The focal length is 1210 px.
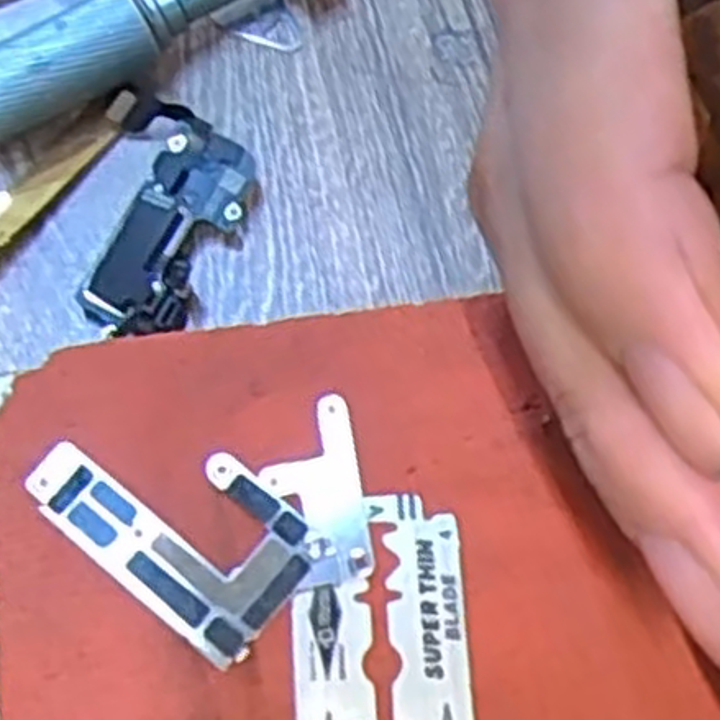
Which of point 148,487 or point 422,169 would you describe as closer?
point 148,487

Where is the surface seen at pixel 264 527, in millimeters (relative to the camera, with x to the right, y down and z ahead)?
(-12, 22, 158)

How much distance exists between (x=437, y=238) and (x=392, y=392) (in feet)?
0.196

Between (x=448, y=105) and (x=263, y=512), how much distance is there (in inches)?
3.94

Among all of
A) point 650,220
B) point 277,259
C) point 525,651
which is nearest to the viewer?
point 650,220

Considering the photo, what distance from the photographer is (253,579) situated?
0.155m

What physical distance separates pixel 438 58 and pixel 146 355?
0.095 meters

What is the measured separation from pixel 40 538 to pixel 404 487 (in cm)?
4.7

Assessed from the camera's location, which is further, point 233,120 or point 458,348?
point 233,120

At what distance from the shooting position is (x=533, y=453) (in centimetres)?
16.2

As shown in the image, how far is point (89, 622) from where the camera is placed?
0.154 metres

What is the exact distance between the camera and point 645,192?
0.363 ft

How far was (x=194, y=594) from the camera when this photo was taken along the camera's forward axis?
0.509 ft

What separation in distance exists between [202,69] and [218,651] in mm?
120

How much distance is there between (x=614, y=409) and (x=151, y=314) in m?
0.106

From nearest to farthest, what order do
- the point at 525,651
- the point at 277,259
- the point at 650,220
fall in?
the point at 650,220 → the point at 525,651 → the point at 277,259

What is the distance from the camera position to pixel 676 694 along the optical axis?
0.151 m

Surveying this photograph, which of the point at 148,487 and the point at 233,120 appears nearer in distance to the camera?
the point at 148,487

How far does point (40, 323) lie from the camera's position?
0.211 metres

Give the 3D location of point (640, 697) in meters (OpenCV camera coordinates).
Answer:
(0.035, 0.042, 0.151)

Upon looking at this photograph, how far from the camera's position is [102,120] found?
0.729ft

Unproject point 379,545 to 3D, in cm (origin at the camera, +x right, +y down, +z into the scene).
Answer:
(0.3, 2.4, 15.8)

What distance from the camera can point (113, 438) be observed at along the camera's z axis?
162mm
